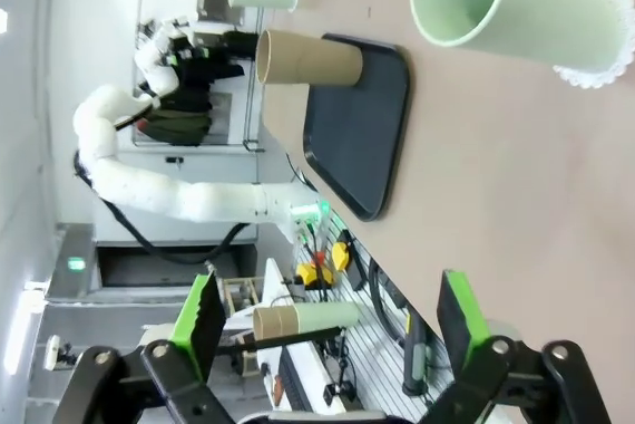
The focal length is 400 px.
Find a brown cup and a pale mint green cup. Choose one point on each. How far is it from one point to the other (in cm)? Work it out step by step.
Brown cup: at (289, 58), depth ≈ 57.5 cm
Pale mint green cup: at (552, 27), depth ≈ 20.0 cm
Offset in the image plane ≈ 19.7 cm
Depth offset = 57.5 − 20.0 = 37.5 cm
Straight-line distance = √(offset in the image plane² + depth offset²) = √(19.7² + 37.5²) = 42.4 cm
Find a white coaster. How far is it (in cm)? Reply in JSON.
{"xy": [580, 78], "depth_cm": 28.4}
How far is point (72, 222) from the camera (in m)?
4.106
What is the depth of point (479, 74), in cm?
39.8
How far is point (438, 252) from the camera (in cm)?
45.9
